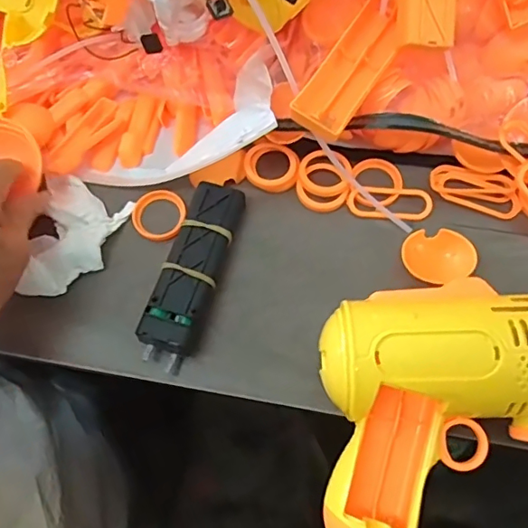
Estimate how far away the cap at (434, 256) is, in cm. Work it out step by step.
Edge pixels: (400, 256), (478, 256)
Actual size ~ 4.8 cm
Size in pixels = 478 - 400 = 78 px
Focal length ~ 520 px
Distance from the camera = focal length * actual size / size in pixels = 520 * 4.8 / 78 = 32.0 cm
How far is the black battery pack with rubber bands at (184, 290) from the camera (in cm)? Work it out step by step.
Edge pixels: (242, 192), (168, 372)
Actual size ~ 12.0 cm
Size in pixels = sqrt((242 - 168)**2 + (372 - 192)**2) = 195 px
Distance from the camera = focal length * actual size / size in pixels = 520 * 12.0 / 195 = 32.0 cm
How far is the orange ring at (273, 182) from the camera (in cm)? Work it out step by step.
Edge pixels: (243, 166), (298, 166)
Actual size ~ 3.7 cm
Size in pixels = 298 - 243 = 55 px
Distance from the camera = focal length * actual size / size in pixels = 520 * 3.7 / 55 = 35.0 cm
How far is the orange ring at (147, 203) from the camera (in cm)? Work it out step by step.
Edge pixels: (131, 215), (186, 215)
Actual size ~ 3.7 cm
Size in pixels = 186 - 131 = 55 px
Distance from the camera = focal length * actual size / size in pixels = 520 * 3.7 / 55 = 35.0 cm
